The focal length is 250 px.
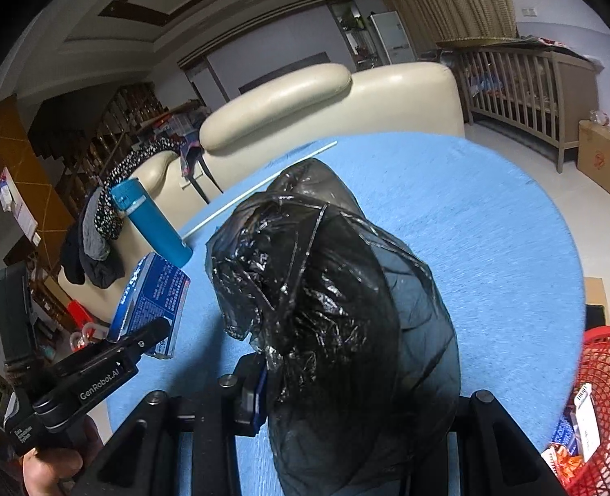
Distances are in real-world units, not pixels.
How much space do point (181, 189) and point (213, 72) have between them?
13.841ft

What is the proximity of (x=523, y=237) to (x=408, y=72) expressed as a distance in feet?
2.21

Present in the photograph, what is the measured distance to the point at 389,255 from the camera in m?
0.08

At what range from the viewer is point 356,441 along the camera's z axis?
5.7 cm

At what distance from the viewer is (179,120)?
2871 millimetres

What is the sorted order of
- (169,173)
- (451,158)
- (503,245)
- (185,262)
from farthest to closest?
(169,173) → (185,262) → (451,158) → (503,245)

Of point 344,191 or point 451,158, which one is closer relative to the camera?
point 344,191

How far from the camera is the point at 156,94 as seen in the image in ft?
11.70

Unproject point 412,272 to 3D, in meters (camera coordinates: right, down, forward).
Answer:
(0.036, 0.008, 0.077)

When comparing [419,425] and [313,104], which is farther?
[313,104]

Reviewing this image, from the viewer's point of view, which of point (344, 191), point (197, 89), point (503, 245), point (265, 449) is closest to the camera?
point (344, 191)

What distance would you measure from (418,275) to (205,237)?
1.775 feet

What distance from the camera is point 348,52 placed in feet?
11.25

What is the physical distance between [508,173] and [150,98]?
206.82 inches

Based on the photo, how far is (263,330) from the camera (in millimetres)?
76

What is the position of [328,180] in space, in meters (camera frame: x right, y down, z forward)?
(0.009, -0.027, 0.098)

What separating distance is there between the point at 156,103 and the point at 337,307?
5335mm

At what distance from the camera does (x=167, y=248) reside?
463 millimetres

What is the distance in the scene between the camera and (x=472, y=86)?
1567 millimetres

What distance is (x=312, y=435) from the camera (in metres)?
0.06

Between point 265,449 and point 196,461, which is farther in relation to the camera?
point 265,449

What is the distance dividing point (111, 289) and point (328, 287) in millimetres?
1646

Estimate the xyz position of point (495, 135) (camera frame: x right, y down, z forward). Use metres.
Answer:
(1.676, -1.058, 1.603)
